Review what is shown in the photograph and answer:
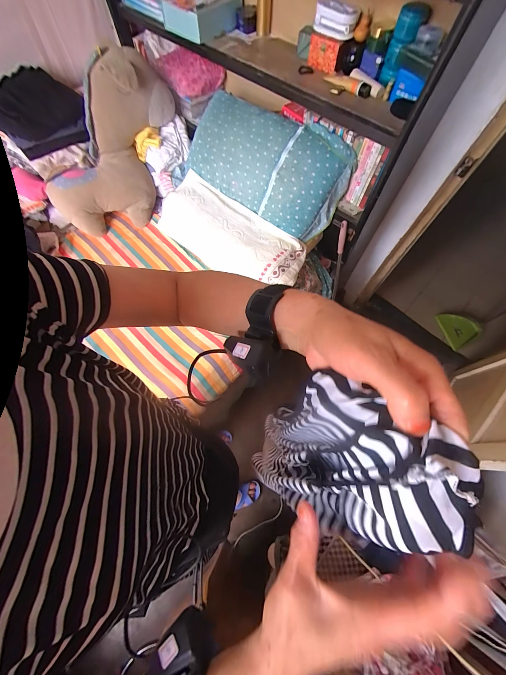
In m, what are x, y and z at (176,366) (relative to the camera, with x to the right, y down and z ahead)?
(-0.277, 0.105, 0.963)

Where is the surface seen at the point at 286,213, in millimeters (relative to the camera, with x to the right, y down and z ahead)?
(126, -470, 1008)

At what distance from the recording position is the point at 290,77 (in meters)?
0.85

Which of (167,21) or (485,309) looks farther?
(485,309)

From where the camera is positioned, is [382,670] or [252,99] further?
[252,99]

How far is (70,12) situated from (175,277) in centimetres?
136.9

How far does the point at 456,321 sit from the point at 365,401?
1.93m

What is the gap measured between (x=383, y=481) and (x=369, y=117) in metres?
1.02

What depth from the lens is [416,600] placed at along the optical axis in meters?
0.18

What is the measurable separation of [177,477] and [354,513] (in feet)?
0.84

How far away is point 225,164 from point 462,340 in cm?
166.8

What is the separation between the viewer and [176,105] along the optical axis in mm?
1184

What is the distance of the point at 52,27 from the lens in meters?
0.96

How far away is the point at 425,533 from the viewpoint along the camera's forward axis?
154 millimetres

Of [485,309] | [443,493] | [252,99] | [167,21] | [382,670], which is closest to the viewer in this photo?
[443,493]

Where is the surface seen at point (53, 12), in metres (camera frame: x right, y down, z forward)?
(-0.706, -1.153, 0.939)

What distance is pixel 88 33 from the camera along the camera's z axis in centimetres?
102.3

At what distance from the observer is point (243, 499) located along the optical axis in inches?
50.18

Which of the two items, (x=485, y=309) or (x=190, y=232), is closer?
(x=190, y=232)

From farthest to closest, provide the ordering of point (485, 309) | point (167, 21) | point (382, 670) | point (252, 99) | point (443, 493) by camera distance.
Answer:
point (485, 309)
point (252, 99)
point (167, 21)
point (382, 670)
point (443, 493)

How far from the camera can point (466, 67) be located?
2.203ft

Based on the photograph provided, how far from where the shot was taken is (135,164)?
113.6 centimetres

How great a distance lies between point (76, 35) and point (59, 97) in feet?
0.89
